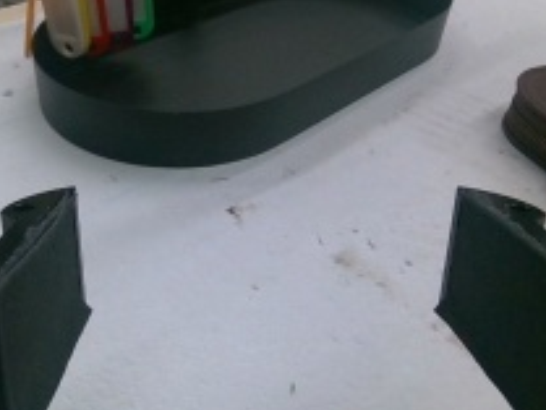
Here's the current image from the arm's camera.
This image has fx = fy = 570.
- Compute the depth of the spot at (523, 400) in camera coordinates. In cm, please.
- 9.0 cm
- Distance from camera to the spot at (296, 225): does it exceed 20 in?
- No
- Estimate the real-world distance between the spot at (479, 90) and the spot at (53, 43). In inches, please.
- 9.8 in
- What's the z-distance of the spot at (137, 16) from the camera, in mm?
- 304 mm
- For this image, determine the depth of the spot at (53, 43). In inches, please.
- 11.8 in
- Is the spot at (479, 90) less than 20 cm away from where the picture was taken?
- No
